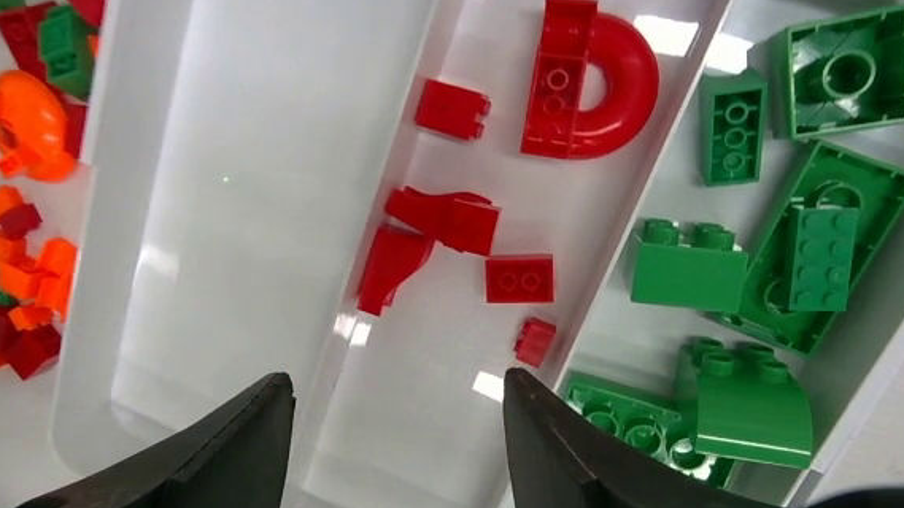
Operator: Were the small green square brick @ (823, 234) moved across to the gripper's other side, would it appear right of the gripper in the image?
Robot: No
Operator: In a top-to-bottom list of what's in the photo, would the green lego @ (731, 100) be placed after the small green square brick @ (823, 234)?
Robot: No
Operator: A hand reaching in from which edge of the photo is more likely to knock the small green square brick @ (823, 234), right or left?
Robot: Right
